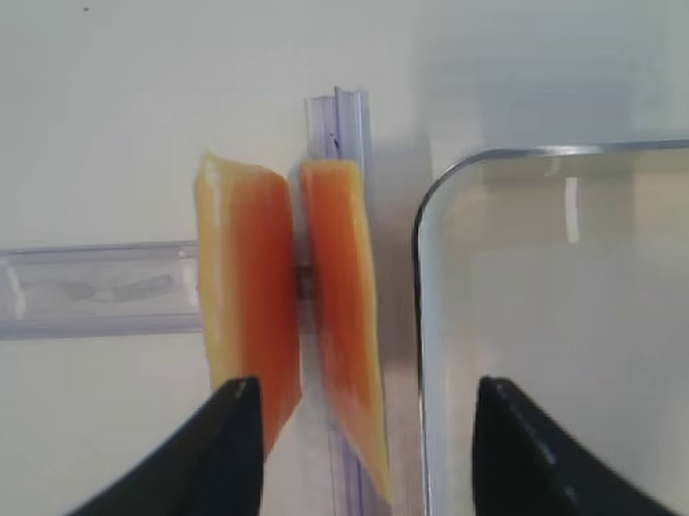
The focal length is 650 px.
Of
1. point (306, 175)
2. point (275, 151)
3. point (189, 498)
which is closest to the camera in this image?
point (189, 498)

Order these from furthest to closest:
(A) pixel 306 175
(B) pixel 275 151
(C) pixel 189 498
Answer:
(B) pixel 275 151
(A) pixel 306 175
(C) pixel 189 498

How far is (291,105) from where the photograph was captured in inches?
9.37

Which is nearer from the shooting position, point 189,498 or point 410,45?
point 189,498

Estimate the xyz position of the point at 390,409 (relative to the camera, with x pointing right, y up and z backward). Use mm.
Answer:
(18, -58, -251)

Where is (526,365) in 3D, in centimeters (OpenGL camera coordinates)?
(6.9, -4.0, -24.4)

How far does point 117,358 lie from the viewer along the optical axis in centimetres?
26.0

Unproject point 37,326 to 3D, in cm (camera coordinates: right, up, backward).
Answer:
(-12.0, -2.7, -26.1)

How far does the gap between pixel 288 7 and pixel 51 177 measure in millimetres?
110

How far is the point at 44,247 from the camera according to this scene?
256mm

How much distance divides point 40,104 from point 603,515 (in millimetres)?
243

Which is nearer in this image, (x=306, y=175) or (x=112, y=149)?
(x=306, y=175)

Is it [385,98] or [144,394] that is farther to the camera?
[144,394]

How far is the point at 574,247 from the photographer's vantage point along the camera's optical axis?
237mm

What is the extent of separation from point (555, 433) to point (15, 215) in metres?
0.23

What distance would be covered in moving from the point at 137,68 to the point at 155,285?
0.08 m

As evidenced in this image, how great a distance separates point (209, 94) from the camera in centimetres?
24.1

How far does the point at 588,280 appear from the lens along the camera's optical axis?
0.779ft

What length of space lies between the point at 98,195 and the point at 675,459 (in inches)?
9.36

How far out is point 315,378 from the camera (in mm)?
252

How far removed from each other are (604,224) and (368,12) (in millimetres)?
114

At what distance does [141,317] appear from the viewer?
10.08 inches

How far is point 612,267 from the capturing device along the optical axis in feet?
0.77
